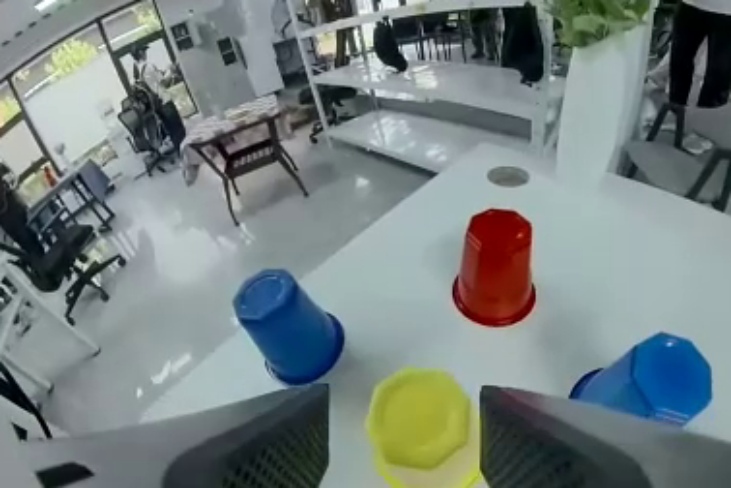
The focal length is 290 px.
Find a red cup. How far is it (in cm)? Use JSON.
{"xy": [492, 291], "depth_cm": 21.9}
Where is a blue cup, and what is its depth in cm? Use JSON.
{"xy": [298, 339], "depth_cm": 19.7}
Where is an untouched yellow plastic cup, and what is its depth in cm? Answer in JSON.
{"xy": [414, 399], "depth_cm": 14.2}
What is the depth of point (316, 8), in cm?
405.4
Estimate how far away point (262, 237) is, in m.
1.774
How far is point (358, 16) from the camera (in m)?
1.393
